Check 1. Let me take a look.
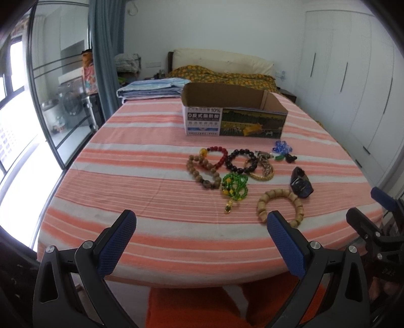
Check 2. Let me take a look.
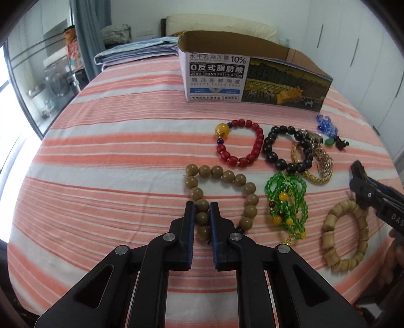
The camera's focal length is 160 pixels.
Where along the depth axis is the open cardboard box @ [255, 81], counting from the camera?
Approx. 7.8 in
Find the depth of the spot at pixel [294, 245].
Approx. 4.2 in
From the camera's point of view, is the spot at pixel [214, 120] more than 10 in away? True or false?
False
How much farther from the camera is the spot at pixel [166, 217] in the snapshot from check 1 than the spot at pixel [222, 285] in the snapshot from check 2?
5.2 in
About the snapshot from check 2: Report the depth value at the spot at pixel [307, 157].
Approx. 6.0 in
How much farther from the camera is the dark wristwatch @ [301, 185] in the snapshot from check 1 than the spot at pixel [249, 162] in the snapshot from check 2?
3.7 in
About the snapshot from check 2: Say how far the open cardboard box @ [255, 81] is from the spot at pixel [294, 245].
Approx. 8.6 in
